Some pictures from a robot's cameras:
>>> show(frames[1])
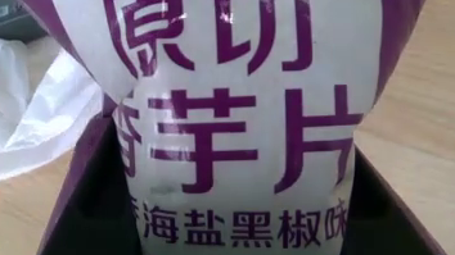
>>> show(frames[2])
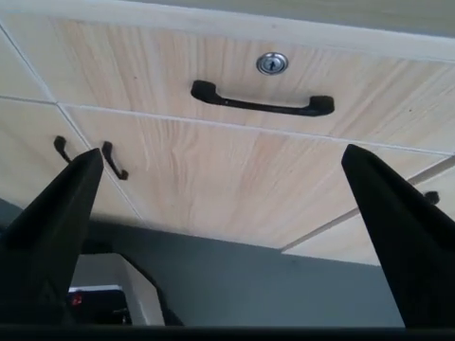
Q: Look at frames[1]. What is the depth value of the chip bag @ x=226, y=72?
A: That's 2.5 inches.
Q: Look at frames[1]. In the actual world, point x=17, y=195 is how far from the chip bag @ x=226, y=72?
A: Somewhere around 11.0 inches.
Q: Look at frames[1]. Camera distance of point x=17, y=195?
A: Around 11.5 inches.
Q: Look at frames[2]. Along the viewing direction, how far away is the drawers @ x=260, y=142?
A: Roughly 14.6 inches.
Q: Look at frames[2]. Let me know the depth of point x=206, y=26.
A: Its depth is about 8.7 inches.
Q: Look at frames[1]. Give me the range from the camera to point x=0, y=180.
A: Maybe 11.6 inches.
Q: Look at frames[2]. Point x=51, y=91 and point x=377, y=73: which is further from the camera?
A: That would be point x=51, y=91.
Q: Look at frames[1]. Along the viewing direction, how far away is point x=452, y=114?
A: I'd say 10.9 inches.
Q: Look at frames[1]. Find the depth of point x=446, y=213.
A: Somewhere near 9.9 inches.
